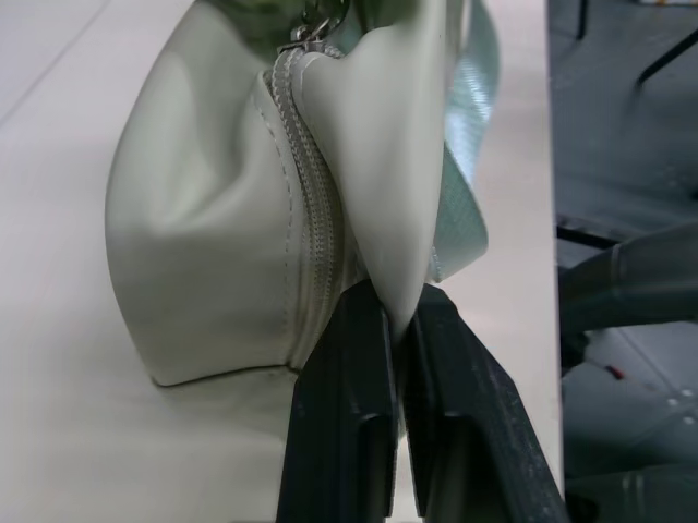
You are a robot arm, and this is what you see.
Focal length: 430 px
The camera is separated from the pouch at (208, 218) by 9.2 cm.
The picture puts the spot at (247, 202) at a depth of 9.4 cm.
Weighing the spot at (325, 243) against the spot at (377, 345) for camera distance, the nearer is the spot at (377, 345).
Of the spot at (670, 415) and the spot at (221, 250), the shallower in depth is the spot at (221, 250).
The depth of the spot at (364, 51) is 8.8 cm.
In camera coordinates, the spot at (393, 344) has a depth of 7.4 cm.
